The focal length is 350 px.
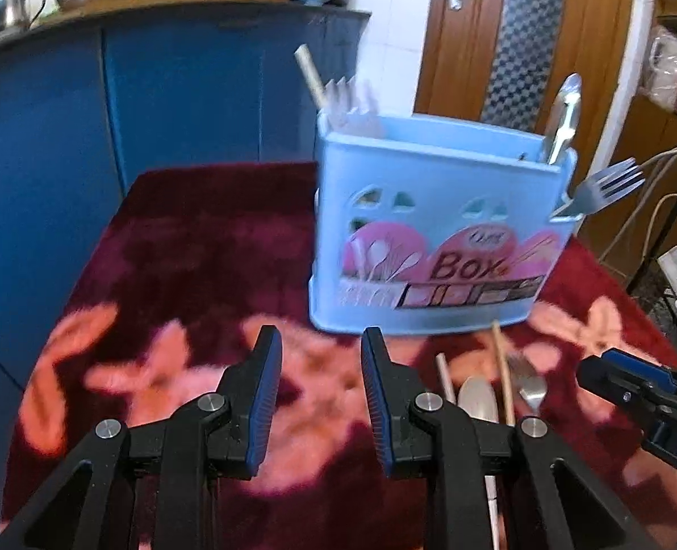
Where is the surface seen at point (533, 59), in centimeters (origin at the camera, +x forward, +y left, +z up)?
(109.1, -83.6, 88.0)

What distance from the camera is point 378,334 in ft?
0.38

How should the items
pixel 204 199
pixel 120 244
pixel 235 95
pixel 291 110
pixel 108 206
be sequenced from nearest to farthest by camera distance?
pixel 120 244
pixel 204 199
pixel 108 206
pixel 235 95
pixel 291 110

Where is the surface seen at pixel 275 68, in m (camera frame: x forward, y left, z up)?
(0.851, 0.175, 0.579)

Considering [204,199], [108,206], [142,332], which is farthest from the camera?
[108,206]

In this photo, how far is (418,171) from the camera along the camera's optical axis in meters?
0.17

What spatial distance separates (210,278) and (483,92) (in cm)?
146.4

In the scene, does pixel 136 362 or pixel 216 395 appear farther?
pixel 136 362

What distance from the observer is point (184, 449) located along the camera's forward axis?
0.06 meters

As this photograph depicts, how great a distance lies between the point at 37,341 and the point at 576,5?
198.5 cm

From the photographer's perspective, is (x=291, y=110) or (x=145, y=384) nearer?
(x=145, y=384)

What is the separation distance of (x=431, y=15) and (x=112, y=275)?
59.67 inches

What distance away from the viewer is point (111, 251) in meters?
0.28

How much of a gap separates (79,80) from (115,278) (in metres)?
0.38

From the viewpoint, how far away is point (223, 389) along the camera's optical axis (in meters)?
0.09

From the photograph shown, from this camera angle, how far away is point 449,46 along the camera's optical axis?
47.08 inches

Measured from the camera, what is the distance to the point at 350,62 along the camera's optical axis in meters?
1.31

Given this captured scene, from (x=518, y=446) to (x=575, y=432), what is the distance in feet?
0.61

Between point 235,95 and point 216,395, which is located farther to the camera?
point 235,95

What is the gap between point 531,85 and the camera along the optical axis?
116.4 centimetres

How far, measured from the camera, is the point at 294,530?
13.8 centimetres

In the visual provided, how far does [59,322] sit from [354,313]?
23.0cm

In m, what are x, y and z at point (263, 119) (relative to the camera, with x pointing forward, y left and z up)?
(0.905, 0.213, 0.439)
